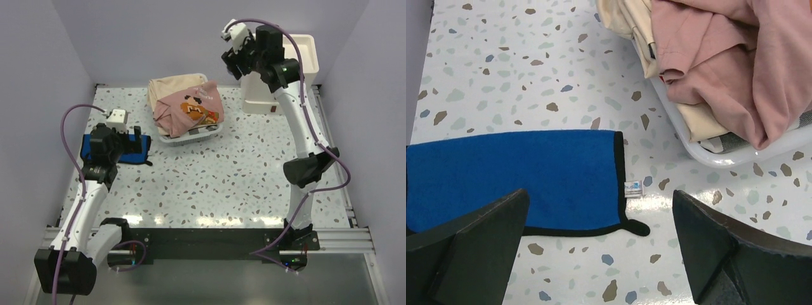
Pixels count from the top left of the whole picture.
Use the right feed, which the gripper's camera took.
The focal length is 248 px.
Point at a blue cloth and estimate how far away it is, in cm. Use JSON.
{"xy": [514, 175], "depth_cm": 33.7}
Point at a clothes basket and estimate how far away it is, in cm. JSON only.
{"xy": [710, 156], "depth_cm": 24.5}
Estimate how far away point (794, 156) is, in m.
0.354
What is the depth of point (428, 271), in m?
0.067
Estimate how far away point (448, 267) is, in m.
0.075
